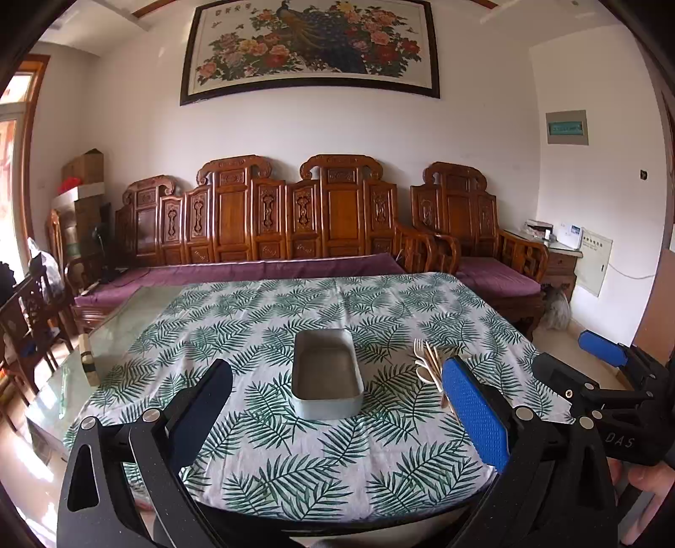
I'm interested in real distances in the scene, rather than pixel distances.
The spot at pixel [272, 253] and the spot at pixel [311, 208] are 1.2 feet apart.
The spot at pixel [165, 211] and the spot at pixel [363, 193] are 4.5 feet apart.
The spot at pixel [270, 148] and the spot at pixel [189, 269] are 3.0 feet apart.
